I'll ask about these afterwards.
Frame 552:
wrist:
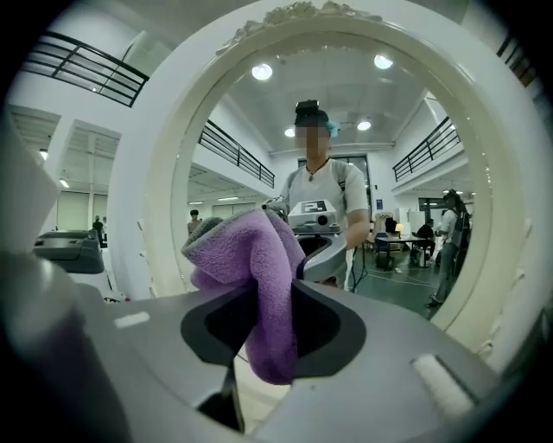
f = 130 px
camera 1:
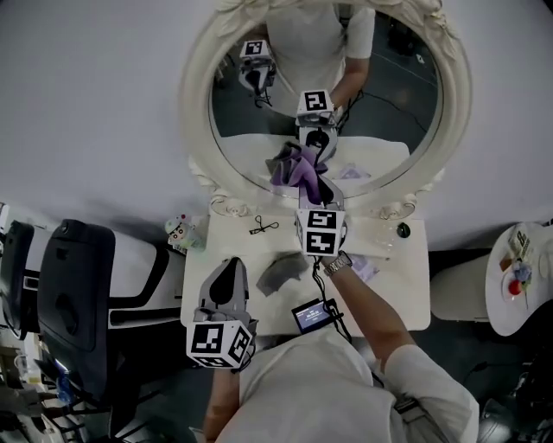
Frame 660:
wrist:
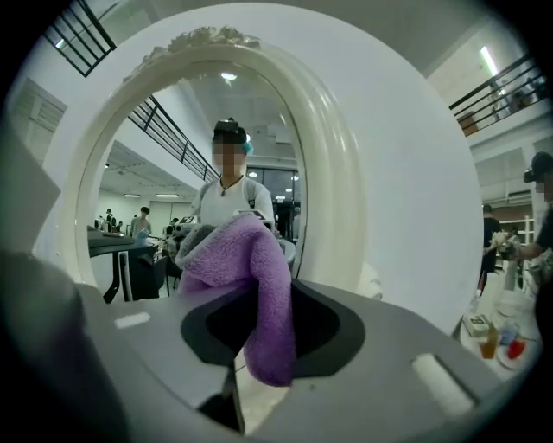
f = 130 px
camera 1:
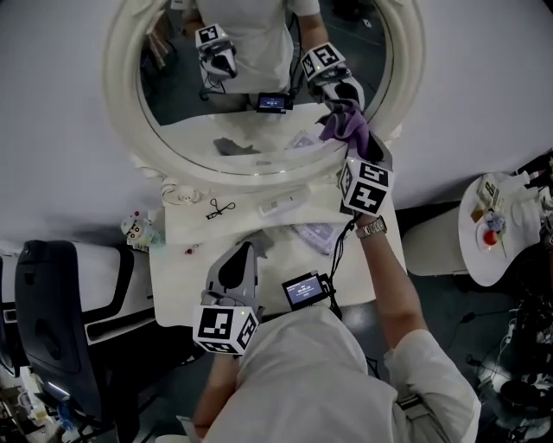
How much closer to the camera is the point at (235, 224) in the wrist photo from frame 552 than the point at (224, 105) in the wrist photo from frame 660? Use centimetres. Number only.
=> 305.2
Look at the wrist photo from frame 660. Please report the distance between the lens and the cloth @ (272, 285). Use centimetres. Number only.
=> 9.0
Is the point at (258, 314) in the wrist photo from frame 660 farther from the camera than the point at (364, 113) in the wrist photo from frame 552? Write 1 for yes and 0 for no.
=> 0
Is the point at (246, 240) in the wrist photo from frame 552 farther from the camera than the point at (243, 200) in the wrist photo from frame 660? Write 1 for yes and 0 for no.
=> 0
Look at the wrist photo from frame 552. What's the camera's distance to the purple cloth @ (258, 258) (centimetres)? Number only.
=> 10.0
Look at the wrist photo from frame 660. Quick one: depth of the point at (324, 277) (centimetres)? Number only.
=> 10.6
